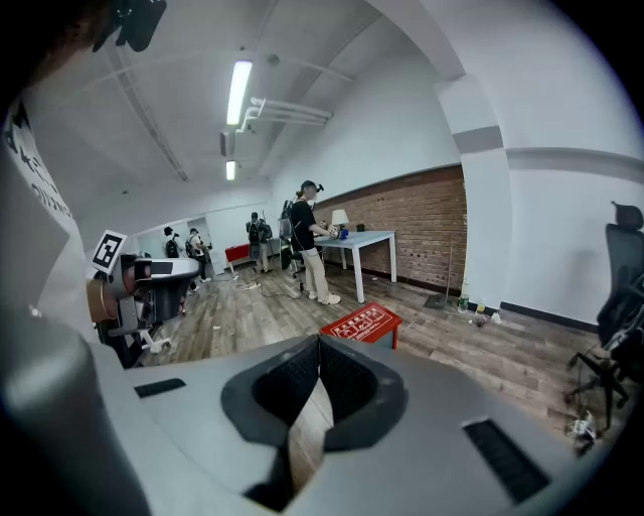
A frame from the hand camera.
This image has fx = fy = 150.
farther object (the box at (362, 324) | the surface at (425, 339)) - The surface at (425, 339)
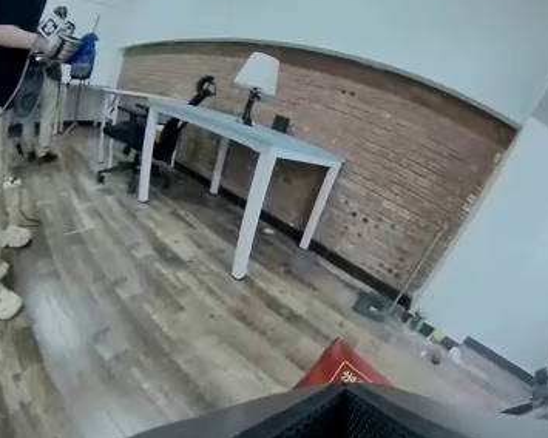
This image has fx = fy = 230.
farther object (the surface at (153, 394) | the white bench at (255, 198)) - The white bench at (255, 198)
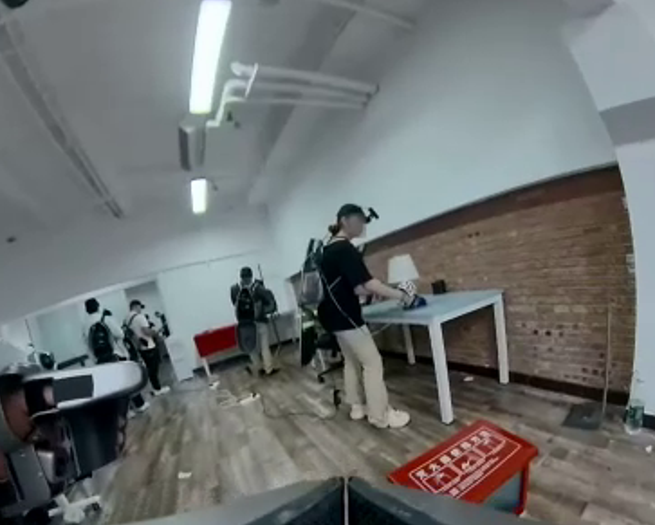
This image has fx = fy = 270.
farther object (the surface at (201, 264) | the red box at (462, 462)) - The surface at (201, 264)
